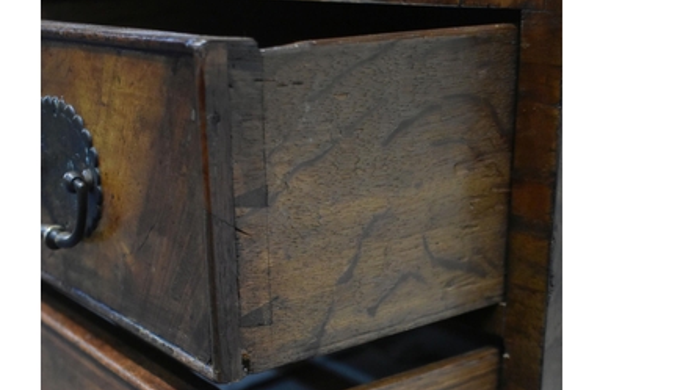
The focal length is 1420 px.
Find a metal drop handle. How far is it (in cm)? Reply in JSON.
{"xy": [82, 213], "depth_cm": 72.1}
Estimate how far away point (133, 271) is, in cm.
72.0
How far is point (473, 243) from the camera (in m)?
0.760
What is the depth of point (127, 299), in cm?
73.6
